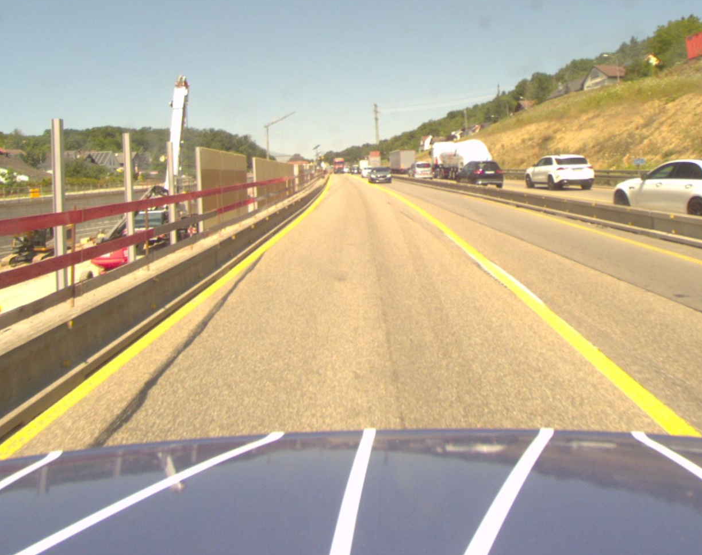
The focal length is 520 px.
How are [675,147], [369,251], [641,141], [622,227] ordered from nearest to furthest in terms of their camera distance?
[369,251] < [622,227] < [675,147] < [641,141]

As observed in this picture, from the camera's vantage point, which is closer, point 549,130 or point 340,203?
point 340,203

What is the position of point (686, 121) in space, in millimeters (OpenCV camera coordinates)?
(21712, -9957, 31672)

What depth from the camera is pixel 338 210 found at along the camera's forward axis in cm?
1904

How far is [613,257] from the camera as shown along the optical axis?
870 centimetres

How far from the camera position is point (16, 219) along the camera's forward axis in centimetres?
4772

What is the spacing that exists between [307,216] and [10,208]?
4156cm

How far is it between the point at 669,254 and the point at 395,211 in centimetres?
980

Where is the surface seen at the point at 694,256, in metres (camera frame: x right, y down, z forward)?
(5.61, -0.36, 8.44)

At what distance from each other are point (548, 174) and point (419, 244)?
17.6m

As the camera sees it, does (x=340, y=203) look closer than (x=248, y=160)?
Yes

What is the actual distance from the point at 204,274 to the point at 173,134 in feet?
130

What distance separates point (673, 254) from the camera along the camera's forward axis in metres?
8.86

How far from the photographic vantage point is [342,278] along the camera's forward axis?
790 centimetres

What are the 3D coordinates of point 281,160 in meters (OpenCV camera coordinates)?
(-9.29, -15.76, 68.81)

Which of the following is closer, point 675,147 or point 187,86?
point 675,147

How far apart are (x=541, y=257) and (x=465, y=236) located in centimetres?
279

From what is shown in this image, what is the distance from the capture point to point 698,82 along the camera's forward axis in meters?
36.3

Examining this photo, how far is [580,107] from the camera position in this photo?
176ft

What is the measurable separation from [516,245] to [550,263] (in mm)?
1641

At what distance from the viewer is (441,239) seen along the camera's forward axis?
1125 centimetres

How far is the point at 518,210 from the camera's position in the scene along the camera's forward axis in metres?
16.7

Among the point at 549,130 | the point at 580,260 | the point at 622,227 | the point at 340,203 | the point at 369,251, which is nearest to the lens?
the point at 580,260
